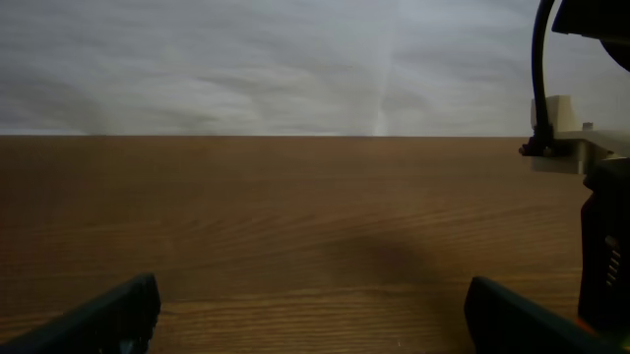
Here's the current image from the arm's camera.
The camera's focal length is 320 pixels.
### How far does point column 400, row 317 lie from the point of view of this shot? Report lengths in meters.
About 0.295 meters.

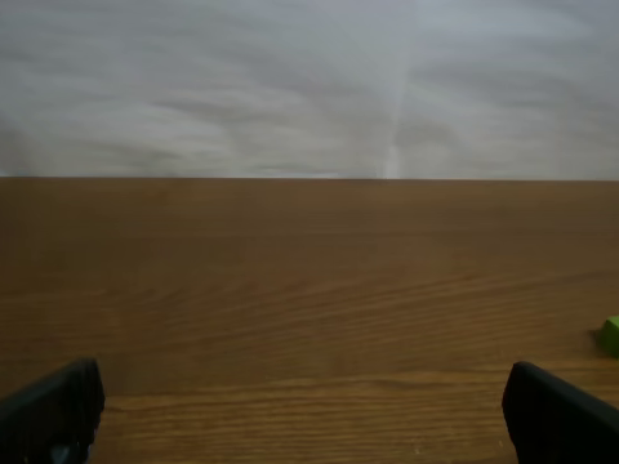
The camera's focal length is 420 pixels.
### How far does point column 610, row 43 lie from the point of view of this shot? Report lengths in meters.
About 0.624 meters.

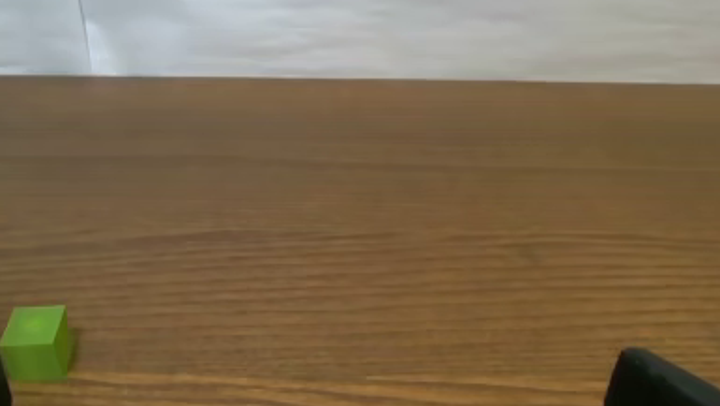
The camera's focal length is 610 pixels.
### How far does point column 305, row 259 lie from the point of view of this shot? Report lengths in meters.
About 0.388 meters.

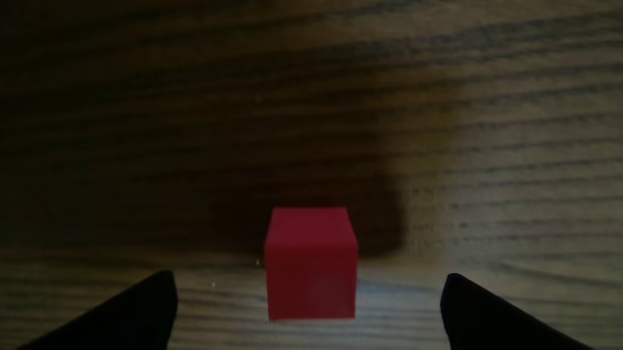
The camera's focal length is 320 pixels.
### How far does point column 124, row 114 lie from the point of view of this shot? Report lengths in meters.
About 0.105 meters.

